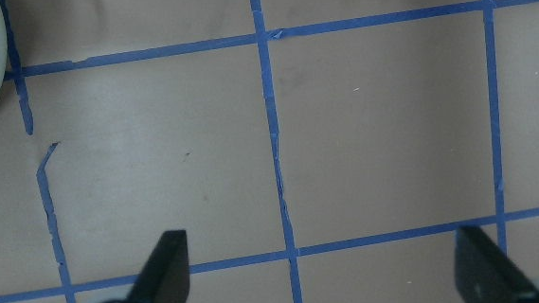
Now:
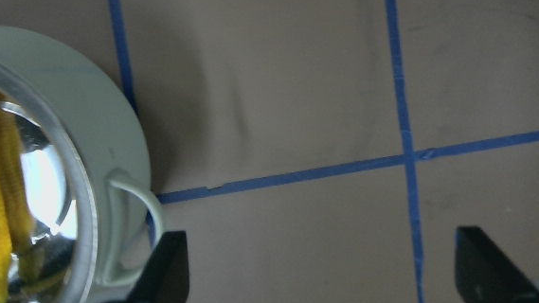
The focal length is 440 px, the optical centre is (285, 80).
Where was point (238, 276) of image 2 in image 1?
[104, 146]
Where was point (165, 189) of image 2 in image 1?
[29, 62]
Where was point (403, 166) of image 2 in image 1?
[255, 44]
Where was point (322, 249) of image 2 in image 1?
[182, 122]
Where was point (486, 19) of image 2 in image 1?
out of view
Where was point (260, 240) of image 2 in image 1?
[122, 113]
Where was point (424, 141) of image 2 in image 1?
[275, 21]
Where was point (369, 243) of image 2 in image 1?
[226, 118]
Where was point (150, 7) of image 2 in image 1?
out of view
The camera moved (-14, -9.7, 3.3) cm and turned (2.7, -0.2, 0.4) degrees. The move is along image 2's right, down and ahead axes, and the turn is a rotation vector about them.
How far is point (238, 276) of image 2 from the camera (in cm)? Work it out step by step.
Same point in image 1: (104, 146)
Lens distortion: small
Without the rotation = (104, 146) rotated by (-2.7, 0.2, -0.4) degrees = (105, 169)
Parallax in x = 105 - 238 = -133 px
Pixels from centre = 105 - 285 = -180 px
Depth = (focal length * move right - pixels from centre * move ahead) / parallax = (440 * (-14) - (-180) * 3.3) / (-133) = (-6160 - (-594)) / (-133) = -5566 / (-133) = 41.8 cm
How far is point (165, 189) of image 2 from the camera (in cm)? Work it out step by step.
Same point in image 1: (29, 62)
Lens distortion: small
Without the rotation = (29, 62) rotated by (-2.7, 0.2, -0.4) degrees = (31, 85)
Parallax in x = 31 - 165 = -134 px
Pixels from centre = 31 - 285 = -254 px
Depth = (focal length * move right - pixels from centre * move ahead) / parallax = (440 * (-14) - (-254) * 3.3) / (-134) = (-6160 - (-838.2)) / (-134) = -5321.8 / (-134) = 39.7 cm
